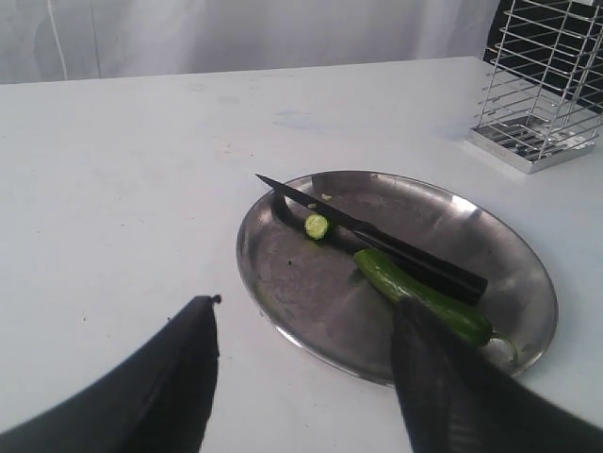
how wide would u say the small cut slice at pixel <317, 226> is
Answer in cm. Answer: 2.0 cm
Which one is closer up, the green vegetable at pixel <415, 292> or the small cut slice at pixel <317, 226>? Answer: The green vegetable
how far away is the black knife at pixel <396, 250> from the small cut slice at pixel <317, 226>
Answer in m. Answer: 0.069 m
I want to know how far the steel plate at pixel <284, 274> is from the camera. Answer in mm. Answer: 352 mm
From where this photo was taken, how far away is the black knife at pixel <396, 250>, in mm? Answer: 372 mm
